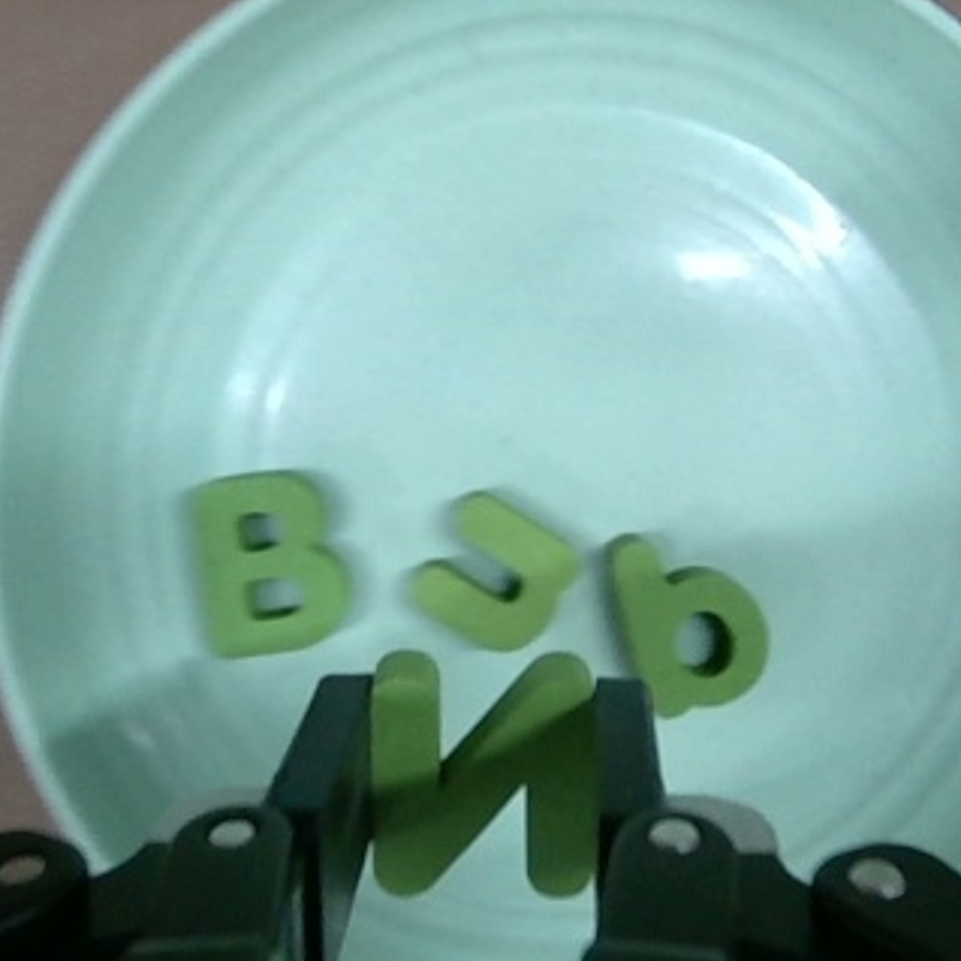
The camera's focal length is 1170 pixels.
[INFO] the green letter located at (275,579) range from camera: 20.1 centimetres
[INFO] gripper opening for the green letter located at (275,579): 2.2 centimetres
